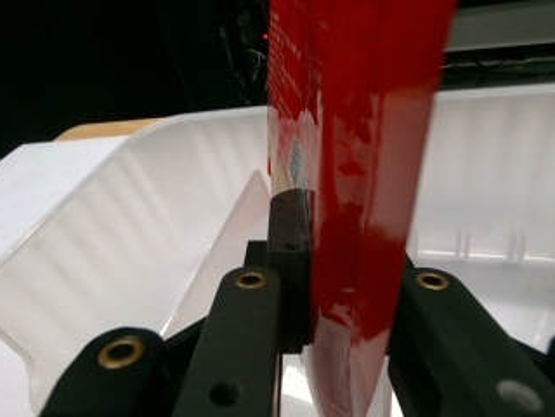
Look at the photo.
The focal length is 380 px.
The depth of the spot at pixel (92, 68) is 41 inches.
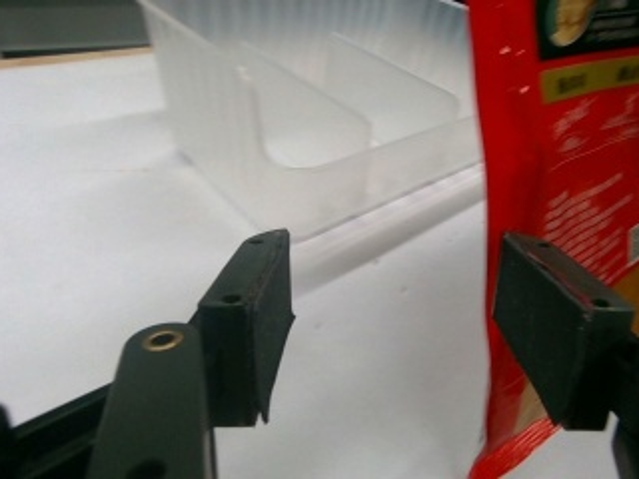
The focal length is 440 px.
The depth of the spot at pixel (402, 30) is 15 inches.
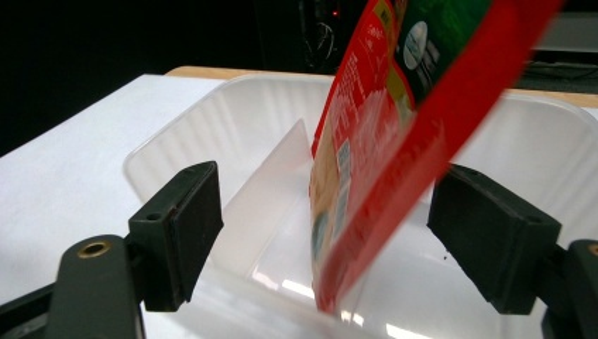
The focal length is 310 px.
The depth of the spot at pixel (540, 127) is 7 inches.
